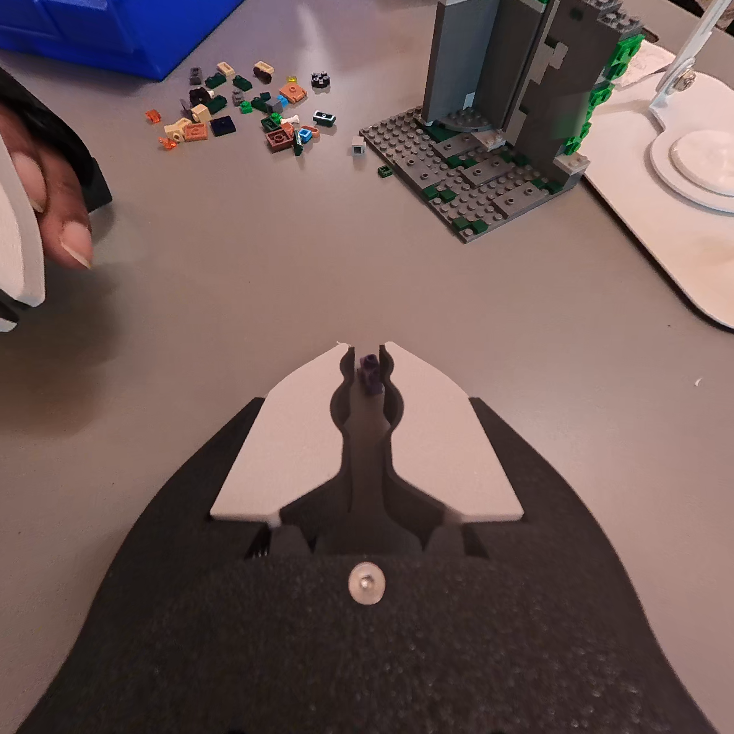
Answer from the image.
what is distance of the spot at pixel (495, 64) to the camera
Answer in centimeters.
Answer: Somewhere near 20.2 cm.
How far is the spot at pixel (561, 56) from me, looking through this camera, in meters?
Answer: The camera is 0.171 m from the spot at pixel (561, 56).
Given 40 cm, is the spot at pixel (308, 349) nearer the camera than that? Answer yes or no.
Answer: Yes.
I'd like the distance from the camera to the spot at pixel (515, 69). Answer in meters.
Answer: Depth: 0.193 m.
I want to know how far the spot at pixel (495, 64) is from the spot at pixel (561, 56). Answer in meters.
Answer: I get 0.047 m.
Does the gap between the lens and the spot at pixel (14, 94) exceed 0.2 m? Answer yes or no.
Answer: No.
